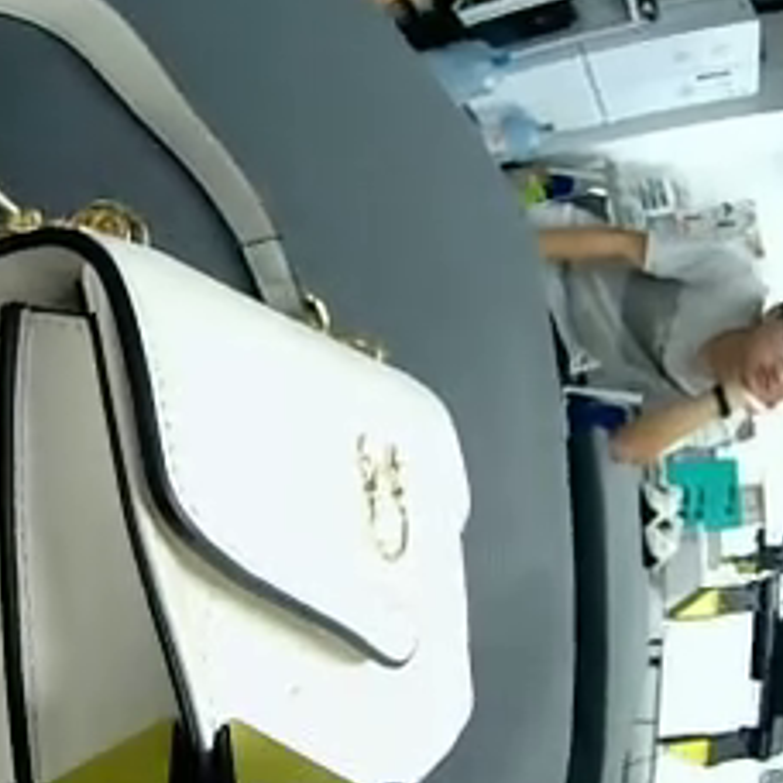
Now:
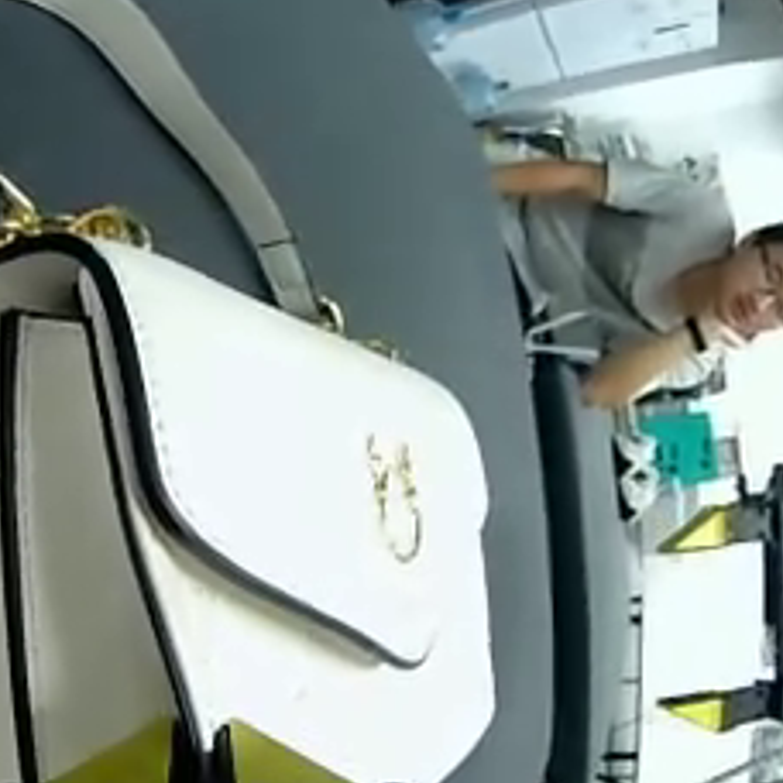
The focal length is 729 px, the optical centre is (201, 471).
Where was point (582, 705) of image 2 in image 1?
[596, 742]
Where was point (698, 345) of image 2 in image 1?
[724, 410]
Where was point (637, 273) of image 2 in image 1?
[669, 337]
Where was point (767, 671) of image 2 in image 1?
[754, 719]
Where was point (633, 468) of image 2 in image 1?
[659, 518]
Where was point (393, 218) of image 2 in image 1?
[464, 333]
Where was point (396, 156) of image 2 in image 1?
[468, 272]
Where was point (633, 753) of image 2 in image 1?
out of view
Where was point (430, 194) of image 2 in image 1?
[492, 298]
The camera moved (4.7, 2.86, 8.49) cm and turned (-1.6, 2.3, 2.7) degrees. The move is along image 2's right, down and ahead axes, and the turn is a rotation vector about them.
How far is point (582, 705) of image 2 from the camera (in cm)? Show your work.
In image 1: (596, 742)
Lens distortion: too large to triangulate
Depth ≈ 98.3 cm
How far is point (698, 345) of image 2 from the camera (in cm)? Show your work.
In image 1: (724, 410)
Lens distortion: too large to triangulate
Depth ≈ 101.5 cm
